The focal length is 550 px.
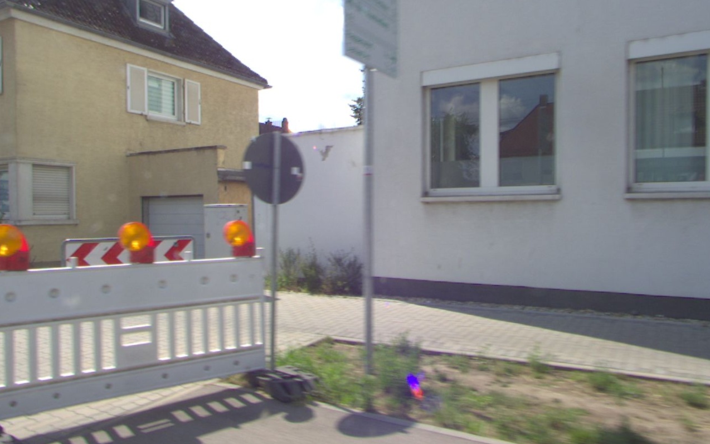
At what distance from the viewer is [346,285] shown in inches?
349

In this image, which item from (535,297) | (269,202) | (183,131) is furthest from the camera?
(183,131)

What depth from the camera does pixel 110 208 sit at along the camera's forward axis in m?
14.9

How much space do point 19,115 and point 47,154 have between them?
40.8 inches

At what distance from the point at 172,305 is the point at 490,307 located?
4.78 metres

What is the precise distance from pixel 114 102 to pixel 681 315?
14.2 meters

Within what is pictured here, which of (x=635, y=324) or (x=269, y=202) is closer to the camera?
(x=269, y=202)

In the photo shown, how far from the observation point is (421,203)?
27.1ft

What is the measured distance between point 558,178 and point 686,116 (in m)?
1.66

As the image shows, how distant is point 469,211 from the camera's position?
7907mm

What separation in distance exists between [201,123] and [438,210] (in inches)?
467

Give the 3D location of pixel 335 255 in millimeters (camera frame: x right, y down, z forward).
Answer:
(-363, 573, 9819)

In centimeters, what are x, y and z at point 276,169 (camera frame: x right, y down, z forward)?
(-67, -43, 465)

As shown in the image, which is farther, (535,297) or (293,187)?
(535,297)

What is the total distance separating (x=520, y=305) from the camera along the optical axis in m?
7.53

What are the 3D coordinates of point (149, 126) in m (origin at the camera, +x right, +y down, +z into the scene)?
(-6.09, -2.72, 16.06)

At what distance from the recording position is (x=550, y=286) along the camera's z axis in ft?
24.2

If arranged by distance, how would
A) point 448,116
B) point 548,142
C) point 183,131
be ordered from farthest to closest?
1. point 183,131
2. point 548,142
3. point 448,116

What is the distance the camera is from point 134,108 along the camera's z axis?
15.5 meters

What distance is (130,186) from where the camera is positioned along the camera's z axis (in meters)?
15.4

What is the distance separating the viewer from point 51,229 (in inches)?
532

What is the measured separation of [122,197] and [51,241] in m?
2.33
